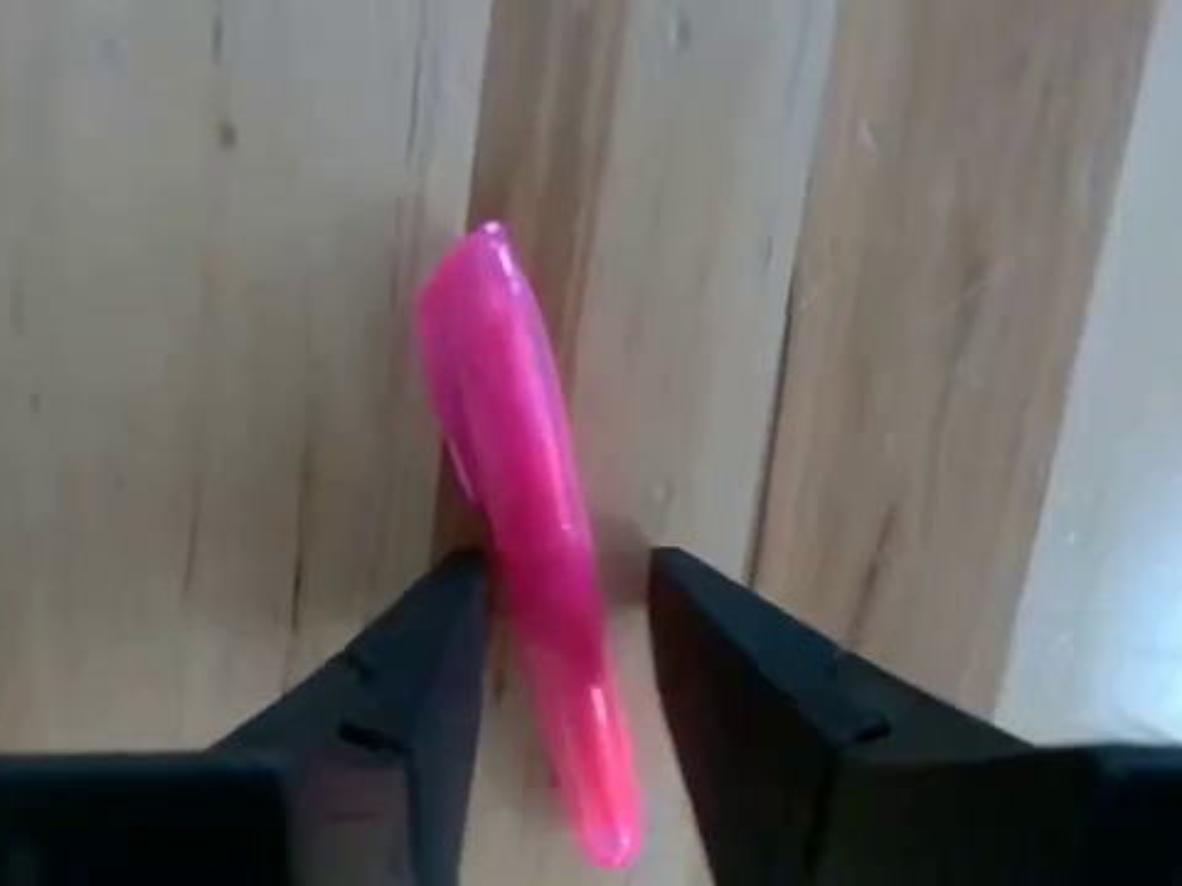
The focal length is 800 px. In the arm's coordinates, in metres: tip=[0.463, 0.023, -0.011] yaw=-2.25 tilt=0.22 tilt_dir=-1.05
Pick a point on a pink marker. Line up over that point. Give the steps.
Pink marker: at (520, 515)
Spot straight below the gripper: (574, 579)
Gap right in the image ≈ -0.009 m
Gap up in the image ≈ 0.013 m
Image right, in the arm's axes = (cos(yaw), sin(yaw)) = (cos(-2.25), sin(-2.25)) = (-0.628, -0.778)
Image up, in the arm's axes = (-sin(yaw), cos(yaw)) = (0.778, -0.628)
Move = gap right · image right + gap up · image up = -0.009 · (-0.628, -0.778) + 0.013 · (0.778, -0.628) = (0.016, -0.001) m
New position = tip + move = (0.463, 0.023) + (0.016, -0.001) = (0.479, 0.022) m
Length of the move = √(0.016² + (-0.001)²) = 0.016 m
Lined up before moving (within 0.02 m)? 0.016 < 0.02, so yes
